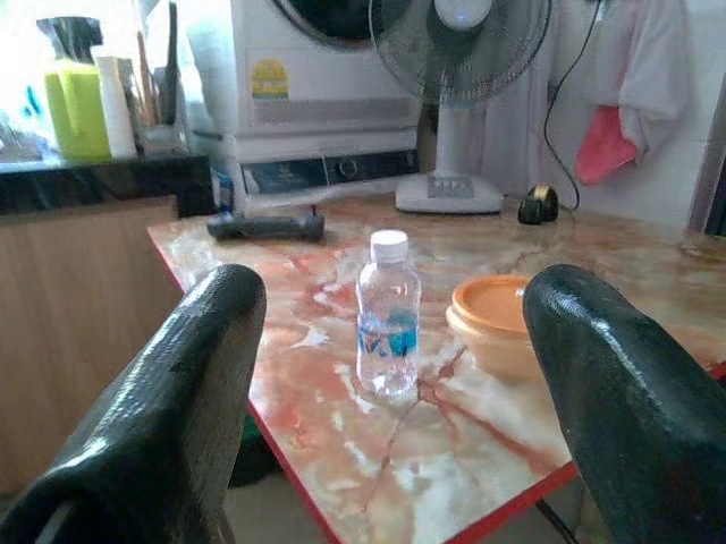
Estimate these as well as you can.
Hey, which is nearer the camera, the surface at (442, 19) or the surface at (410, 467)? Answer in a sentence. The closer one is the surface at (410, 467).
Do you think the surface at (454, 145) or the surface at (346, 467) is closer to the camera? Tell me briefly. The surface at (346, 467), it seems.
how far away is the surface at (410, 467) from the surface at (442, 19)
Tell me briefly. 87.5 centimeters or so.
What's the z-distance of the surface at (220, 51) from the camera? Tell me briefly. Estimated at 108.7 centimeters.
